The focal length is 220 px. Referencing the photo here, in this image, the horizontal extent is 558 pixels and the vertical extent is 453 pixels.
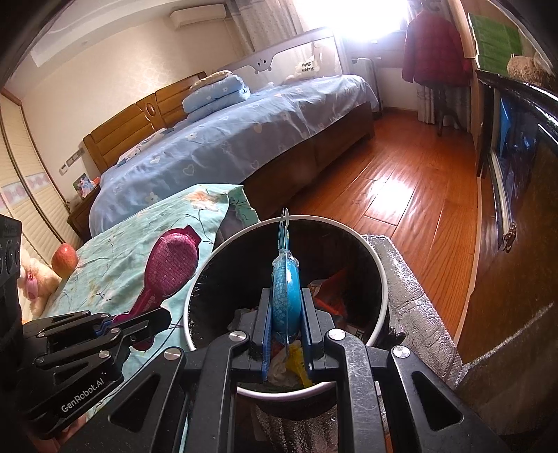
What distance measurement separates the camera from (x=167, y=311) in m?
0.136

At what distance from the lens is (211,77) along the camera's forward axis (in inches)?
51.68

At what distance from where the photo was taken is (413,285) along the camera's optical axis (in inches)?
14.33

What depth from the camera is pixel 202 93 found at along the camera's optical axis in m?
1.324

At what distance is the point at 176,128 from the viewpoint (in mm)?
1707

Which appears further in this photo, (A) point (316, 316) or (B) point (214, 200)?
(B) point (214, 200)

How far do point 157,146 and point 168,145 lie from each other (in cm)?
74.8

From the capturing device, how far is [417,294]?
34.8cm

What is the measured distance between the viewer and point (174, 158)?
1.901ft

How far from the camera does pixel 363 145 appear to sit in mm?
1364

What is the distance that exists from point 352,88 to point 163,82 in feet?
7.533

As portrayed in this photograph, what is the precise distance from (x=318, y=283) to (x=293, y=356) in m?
0.113

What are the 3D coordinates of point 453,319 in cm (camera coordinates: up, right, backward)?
(-24.1, 51.0, -46.1)

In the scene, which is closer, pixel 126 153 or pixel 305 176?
pixel 305 176

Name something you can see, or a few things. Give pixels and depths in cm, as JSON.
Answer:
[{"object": "blue packet", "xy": [286, 292], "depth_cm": 10.0}]

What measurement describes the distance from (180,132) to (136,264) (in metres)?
1.274

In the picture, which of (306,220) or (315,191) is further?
(315,191)

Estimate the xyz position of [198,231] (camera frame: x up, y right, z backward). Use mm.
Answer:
(11, -127, -302)
